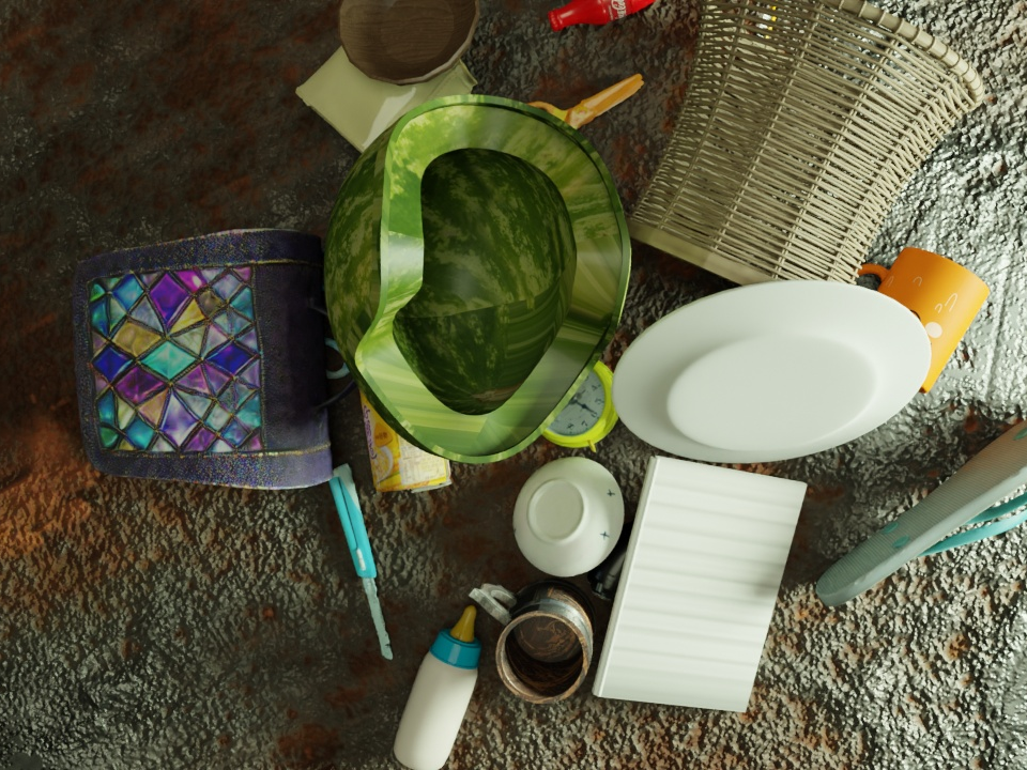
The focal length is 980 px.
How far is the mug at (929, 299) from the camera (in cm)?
82.2
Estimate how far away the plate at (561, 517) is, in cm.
83.6
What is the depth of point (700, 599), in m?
0.83
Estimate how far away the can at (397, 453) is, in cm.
84.5
